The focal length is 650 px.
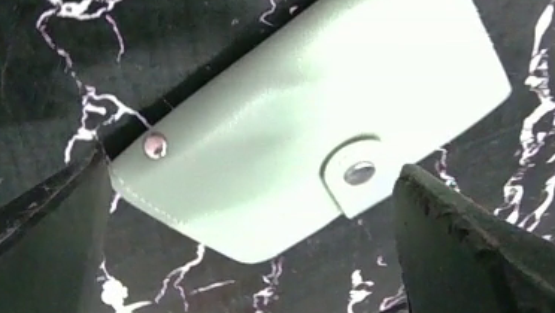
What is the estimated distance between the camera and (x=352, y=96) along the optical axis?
0.589 ft

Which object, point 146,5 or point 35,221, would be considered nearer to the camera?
point 35,221

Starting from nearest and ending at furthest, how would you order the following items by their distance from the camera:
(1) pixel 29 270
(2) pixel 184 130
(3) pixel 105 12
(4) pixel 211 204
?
(1) pixel 29 270 < (3) pixel 105 12 < (2) pixel 184 130 < (4) pixel 211 204

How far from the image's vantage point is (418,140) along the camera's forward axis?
0.667 ft

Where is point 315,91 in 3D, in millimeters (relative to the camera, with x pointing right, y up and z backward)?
(10, 18, -173)

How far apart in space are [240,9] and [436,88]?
0.07 m

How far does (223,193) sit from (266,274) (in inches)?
2.94

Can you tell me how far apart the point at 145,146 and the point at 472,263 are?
0.318ft

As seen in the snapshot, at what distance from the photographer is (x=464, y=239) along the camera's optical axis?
0.10m

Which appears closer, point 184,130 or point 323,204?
point 184,130

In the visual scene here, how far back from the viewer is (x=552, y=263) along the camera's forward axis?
0.291ft

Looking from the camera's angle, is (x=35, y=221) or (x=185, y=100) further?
(x=185, y=100)

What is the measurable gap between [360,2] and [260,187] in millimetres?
63

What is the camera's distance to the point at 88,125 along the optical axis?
0.17 m

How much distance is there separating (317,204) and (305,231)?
14 millimetres

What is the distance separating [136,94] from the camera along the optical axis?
166 mm

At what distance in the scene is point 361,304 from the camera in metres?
0.30

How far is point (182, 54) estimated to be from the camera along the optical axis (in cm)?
16.3

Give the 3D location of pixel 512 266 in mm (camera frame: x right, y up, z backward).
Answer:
(30, -14, -86)

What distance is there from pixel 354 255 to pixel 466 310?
0.554ft

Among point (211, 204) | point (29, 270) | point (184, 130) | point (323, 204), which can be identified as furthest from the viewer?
point (323, 204)

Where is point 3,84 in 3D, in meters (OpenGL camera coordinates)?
(-0.064, 0.017, -0.148)

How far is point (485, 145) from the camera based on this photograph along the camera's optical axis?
0.25 meters
